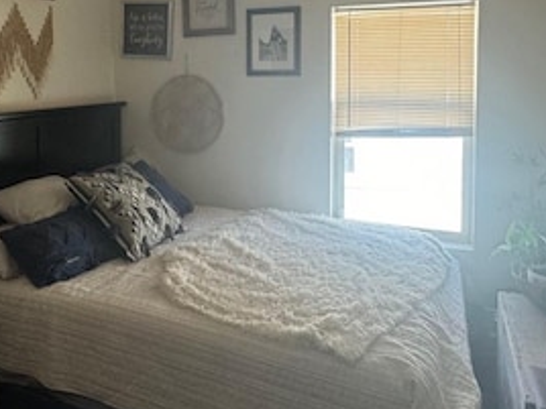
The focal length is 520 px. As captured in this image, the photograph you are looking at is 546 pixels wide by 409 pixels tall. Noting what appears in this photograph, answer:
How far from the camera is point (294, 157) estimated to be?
3460 millimetres

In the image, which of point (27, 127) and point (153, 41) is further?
point (153, 41)

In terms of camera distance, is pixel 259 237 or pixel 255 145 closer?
pixel 259 237

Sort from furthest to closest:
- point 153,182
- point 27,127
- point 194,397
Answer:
point 153,182 > point 27,127 > point 194,397

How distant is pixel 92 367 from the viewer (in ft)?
6.61

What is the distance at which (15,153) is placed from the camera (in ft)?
8.62

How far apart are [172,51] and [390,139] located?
154 cm

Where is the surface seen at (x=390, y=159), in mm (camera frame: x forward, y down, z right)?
(3440, -314, 693)

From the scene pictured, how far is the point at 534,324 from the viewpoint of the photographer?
255 cm

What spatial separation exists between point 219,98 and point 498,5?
5.66 ft

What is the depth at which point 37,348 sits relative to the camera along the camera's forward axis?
6.79ft

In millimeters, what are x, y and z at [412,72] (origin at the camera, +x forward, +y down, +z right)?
(3261, -825, 818)

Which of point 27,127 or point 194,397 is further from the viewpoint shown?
point 27,127

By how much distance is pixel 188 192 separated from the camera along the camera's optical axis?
3.71 m

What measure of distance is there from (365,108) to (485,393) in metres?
1.59

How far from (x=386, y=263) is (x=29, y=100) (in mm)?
2086

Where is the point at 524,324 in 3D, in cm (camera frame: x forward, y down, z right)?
(255, 45, 100)

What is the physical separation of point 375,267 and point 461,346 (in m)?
0.53

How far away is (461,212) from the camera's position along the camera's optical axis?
11.2 feet

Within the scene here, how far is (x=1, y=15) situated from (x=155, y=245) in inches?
58.8

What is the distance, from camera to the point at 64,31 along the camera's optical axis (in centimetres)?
302

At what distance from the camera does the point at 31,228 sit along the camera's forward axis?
7.38ft

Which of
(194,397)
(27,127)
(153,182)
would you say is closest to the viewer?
(194,397)
